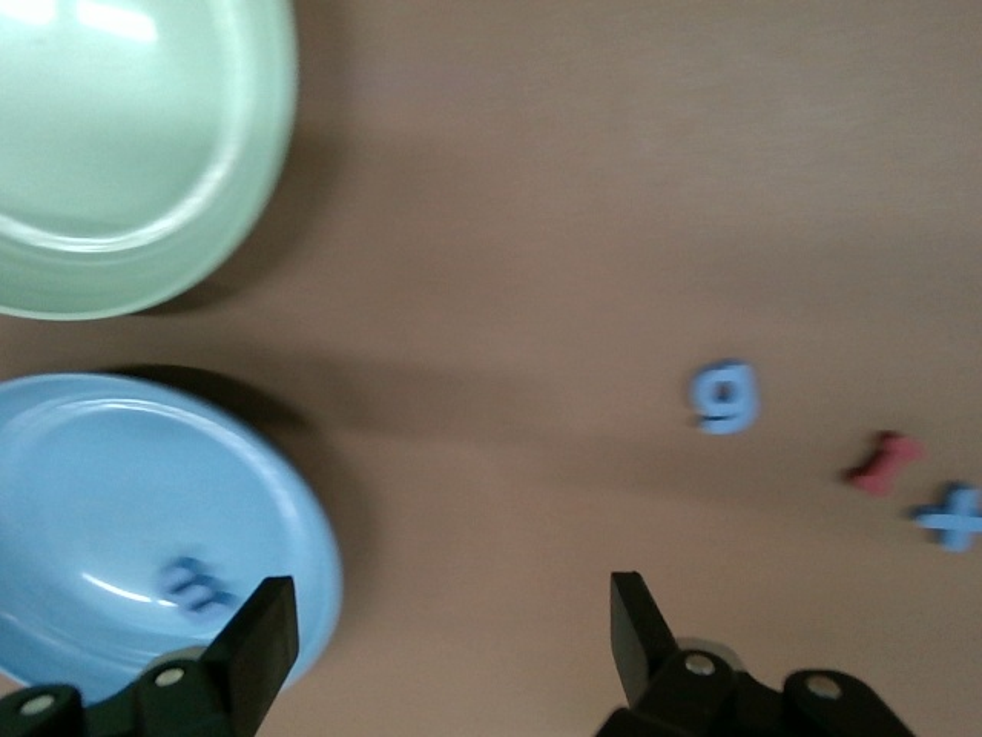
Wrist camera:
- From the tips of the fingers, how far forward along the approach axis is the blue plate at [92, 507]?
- 11.5cm
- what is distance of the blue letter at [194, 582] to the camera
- 29.0cm
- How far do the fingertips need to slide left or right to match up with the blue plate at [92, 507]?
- left 17.8cm
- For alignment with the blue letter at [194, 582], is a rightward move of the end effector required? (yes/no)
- no
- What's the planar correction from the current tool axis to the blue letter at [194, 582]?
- left 13.6cm; down 5.9cm
